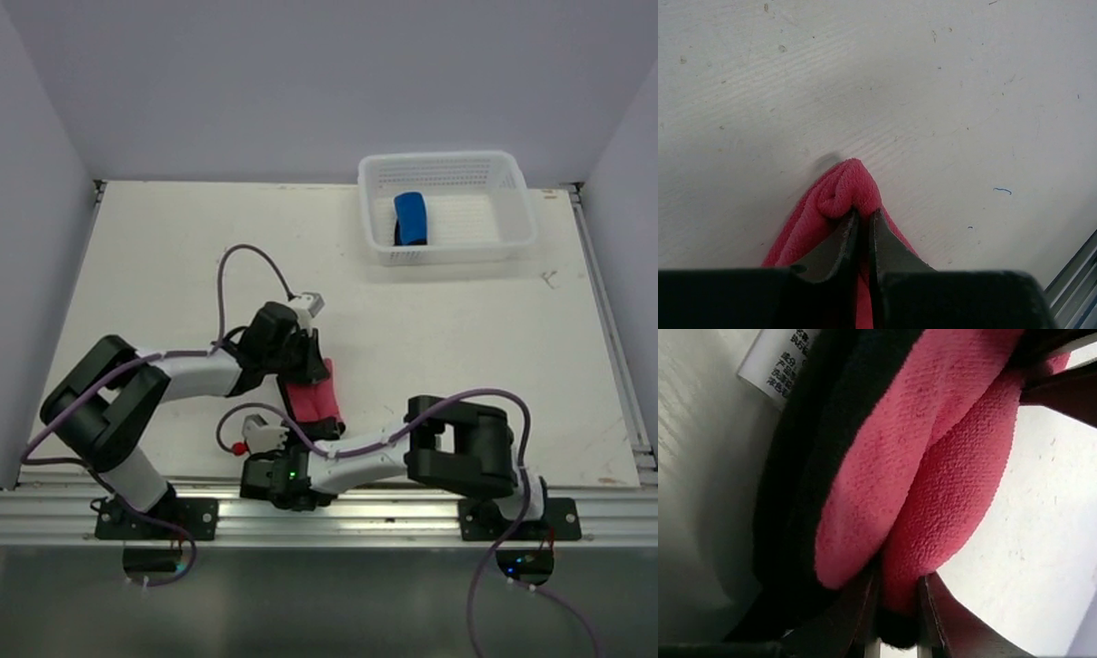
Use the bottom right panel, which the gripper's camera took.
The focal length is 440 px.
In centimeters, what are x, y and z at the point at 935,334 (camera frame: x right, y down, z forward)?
(1.4, -3.8, 10.6)

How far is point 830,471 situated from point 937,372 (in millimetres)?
37

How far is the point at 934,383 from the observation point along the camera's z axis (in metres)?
0.112

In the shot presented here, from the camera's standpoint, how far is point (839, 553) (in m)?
0.112

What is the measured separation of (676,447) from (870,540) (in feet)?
0.170

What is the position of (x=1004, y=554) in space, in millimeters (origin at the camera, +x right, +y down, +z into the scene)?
(80, 39, 274)

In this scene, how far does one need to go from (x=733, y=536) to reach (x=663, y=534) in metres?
0.018

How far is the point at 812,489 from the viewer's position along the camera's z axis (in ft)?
0.340

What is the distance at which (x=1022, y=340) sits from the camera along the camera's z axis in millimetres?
144

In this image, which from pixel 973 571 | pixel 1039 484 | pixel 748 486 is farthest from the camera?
pixel 1039 484

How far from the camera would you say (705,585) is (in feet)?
0.354

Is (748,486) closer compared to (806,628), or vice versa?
(806,628)

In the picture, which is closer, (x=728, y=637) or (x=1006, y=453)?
(x=728, y=637)

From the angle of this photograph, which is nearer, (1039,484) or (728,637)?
(728,637)

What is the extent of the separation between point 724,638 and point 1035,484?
22.2cm

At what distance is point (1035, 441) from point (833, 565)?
18.8 cm

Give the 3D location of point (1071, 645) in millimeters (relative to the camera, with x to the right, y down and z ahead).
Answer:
(308, 242, 668)

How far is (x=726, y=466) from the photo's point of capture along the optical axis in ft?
0.340

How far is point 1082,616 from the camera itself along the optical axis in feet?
2.096

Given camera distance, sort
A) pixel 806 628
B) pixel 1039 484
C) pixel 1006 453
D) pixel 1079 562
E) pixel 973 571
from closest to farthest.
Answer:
pixel 806 628, pixel 1006 453, pixel 973 571, pixel 1039 484, pixel 1079 562

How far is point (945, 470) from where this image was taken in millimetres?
126

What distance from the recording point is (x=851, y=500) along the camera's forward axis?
4.28 inches

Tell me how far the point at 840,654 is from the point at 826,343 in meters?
0.075
